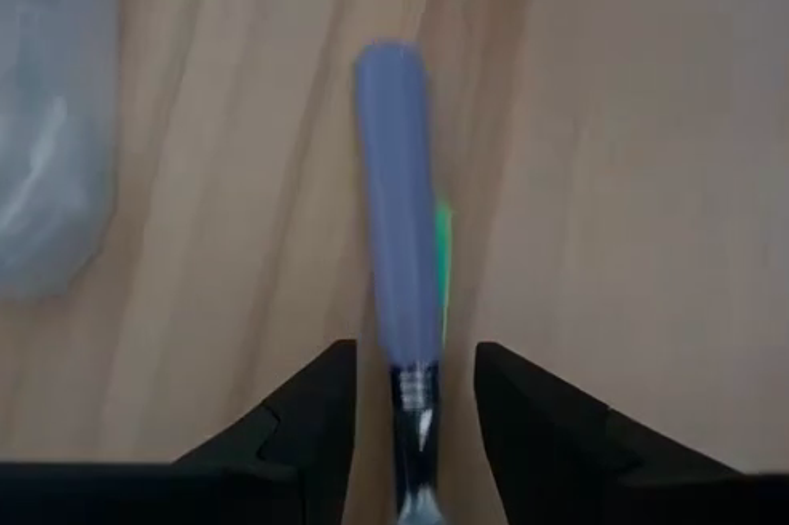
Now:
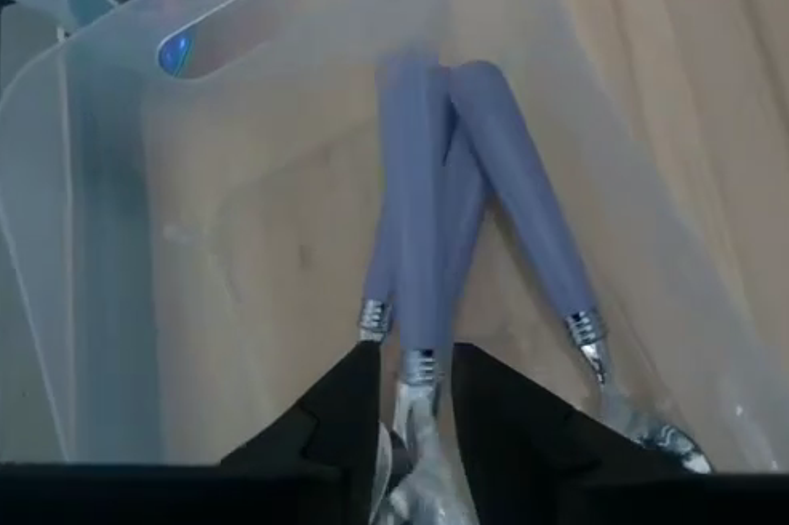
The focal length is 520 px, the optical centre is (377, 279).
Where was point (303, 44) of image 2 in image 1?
out of view
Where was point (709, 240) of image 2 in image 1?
out of view
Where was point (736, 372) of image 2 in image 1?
[189, 115]
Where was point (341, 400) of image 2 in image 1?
on the gripper
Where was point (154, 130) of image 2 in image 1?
out of view
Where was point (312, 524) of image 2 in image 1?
on the gripper
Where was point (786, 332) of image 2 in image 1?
[257, 94]
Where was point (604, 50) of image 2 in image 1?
out of view
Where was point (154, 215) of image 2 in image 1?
out of view
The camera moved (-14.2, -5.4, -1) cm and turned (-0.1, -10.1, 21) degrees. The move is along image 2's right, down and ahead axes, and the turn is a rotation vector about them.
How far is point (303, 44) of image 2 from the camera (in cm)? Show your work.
In image 1: out of view, so can't triangulate
Depth by eye ≈ 19.8 cm
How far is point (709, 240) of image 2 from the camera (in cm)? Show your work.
In image 1: out of view, so can't triangulate
Depth by eye ≈ 15.7 cm
